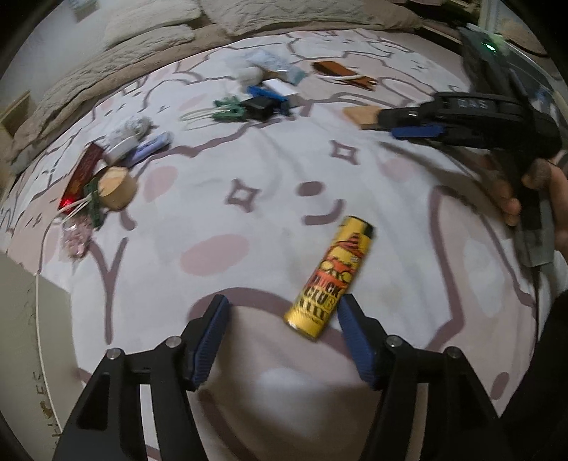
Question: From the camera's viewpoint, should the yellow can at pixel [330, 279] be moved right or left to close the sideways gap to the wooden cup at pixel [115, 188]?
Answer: left

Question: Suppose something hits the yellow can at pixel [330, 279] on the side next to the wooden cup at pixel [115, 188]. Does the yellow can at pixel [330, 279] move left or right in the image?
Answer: right

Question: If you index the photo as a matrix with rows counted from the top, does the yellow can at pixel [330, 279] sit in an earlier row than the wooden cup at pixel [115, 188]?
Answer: no

